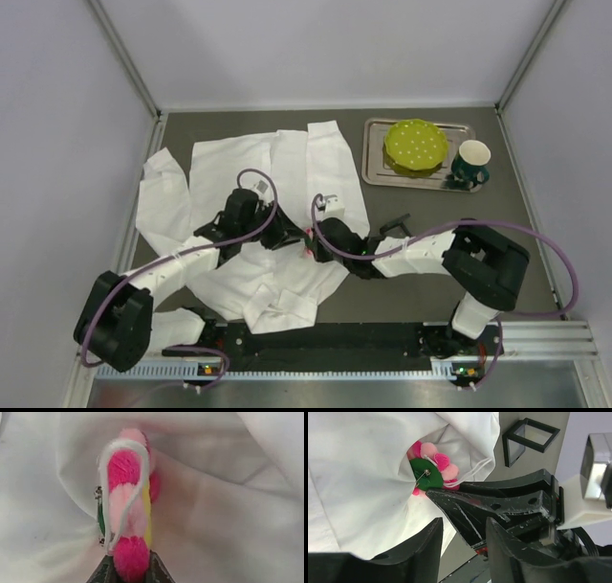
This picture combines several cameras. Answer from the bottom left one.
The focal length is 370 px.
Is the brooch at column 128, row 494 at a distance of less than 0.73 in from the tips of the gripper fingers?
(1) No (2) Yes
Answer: 1
